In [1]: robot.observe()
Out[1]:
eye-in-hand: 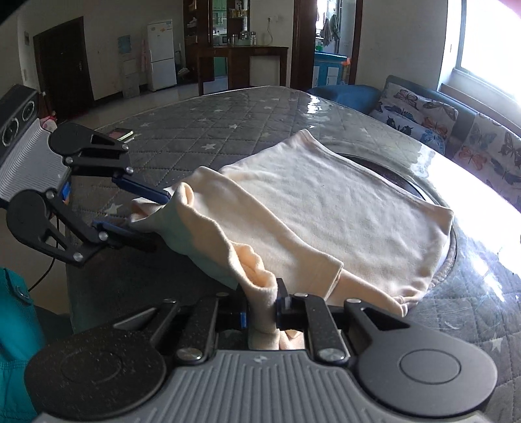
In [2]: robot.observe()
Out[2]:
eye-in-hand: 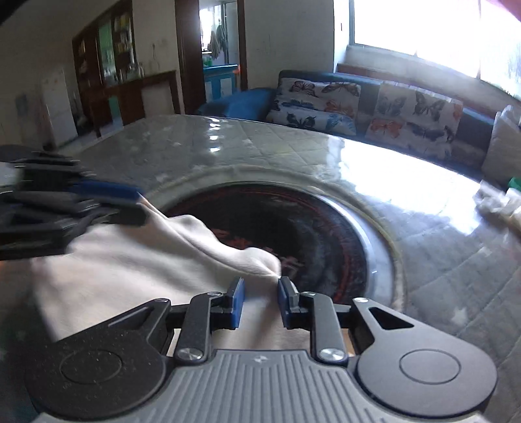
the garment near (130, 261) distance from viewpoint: 164 mm
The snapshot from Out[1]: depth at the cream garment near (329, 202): 285 mm
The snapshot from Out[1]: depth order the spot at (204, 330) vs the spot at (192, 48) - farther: The spot at (192, 48)
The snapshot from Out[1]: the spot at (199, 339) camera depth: 63 mm
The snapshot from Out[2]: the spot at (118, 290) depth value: 144 mm
